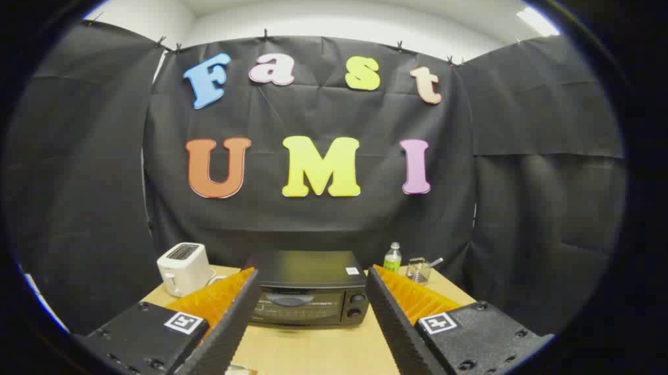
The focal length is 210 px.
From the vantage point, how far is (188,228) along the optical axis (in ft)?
2.62

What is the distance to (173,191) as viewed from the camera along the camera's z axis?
2.557ft

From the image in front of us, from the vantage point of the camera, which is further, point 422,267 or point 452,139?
point 452,139

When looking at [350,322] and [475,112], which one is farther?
[475,112]

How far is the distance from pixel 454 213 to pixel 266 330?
1014 mm

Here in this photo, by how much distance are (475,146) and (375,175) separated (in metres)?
0.60

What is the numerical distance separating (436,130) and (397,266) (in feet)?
2.46

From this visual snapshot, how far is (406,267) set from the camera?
856 mm

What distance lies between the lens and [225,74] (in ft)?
2.62

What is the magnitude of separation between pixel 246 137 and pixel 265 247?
56.7cm

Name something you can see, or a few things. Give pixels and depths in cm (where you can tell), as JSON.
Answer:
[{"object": "clear glass jar", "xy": [418, 269]}, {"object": "black box-shaped toaster oven", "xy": [308, 286], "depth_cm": 43.0}, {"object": "light wooden table", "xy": [317, 362]}, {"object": "white pop-up toaster", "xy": [184, 268], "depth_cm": 46.5}, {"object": "green-labelled bottle", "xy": [392, 257], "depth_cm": 67.4}]

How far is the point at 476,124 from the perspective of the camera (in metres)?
0.88

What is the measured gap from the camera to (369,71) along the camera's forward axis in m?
0.89

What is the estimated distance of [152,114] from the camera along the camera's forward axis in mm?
703

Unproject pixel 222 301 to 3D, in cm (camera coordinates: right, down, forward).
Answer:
(-5.8, 7.1, 8.5)

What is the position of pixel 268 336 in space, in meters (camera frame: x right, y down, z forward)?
(-0.163, 0.458, 0.398)

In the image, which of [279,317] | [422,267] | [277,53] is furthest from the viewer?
[277,53]

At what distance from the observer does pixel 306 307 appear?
1.390 feet
